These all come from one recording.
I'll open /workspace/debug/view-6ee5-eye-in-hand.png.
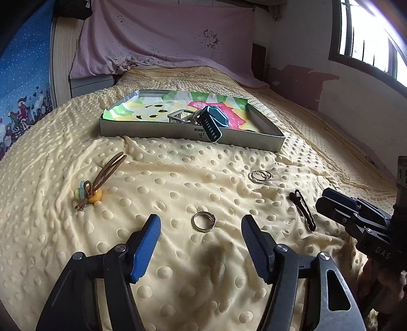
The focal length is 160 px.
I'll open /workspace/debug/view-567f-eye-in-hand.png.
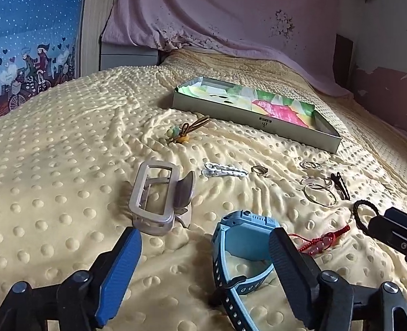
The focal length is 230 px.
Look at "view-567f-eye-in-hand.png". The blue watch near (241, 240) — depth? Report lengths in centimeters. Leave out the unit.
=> 16.6
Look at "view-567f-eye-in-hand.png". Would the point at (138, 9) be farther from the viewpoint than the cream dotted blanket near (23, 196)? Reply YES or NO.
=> YES.
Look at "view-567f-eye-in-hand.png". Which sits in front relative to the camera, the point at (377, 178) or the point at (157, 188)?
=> point at (157, 188)
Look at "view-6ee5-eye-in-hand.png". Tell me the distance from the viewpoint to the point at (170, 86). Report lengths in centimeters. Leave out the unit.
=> 57.8
